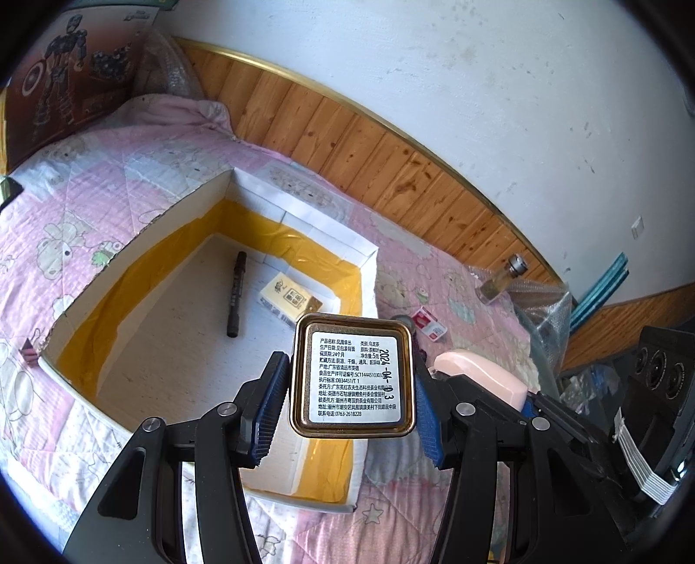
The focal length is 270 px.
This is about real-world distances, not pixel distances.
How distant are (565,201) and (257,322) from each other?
37.99 inches

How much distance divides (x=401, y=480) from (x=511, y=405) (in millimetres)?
242

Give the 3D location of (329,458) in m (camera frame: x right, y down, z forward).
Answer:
(-0.012, 0.142, 0.191)

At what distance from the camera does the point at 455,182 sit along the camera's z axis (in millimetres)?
665

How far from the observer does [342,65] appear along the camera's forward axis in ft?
1.588

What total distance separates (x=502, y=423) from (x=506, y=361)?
68.6 centimetres

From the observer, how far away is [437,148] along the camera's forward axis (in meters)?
0.612

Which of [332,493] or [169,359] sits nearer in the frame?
[332,493]

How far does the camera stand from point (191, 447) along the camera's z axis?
61 mm

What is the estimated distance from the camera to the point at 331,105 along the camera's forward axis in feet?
1.822

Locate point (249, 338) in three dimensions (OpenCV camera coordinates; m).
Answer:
(-0.112, 0.060, 0.303)

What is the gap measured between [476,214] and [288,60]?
2.236 feet

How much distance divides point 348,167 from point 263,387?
2.250 feet

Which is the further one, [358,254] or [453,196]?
[453,196]

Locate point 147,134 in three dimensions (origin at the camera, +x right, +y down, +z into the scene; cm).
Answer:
(-45.0, -35.2, 41.2)

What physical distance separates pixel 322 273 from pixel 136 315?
256 millimetres

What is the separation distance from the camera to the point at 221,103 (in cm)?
54.3

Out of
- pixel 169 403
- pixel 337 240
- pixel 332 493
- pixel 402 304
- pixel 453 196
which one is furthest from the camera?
pixel 453 196

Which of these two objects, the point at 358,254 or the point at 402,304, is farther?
the point at 402,304

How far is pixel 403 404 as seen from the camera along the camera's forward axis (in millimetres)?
94

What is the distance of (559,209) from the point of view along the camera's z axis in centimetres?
65.9

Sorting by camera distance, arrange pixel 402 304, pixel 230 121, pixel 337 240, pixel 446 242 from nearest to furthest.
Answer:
pixel 337 240 < pixel 402 304 < pixel 230 121 < pixel 446 242

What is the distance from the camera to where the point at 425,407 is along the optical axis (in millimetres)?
83
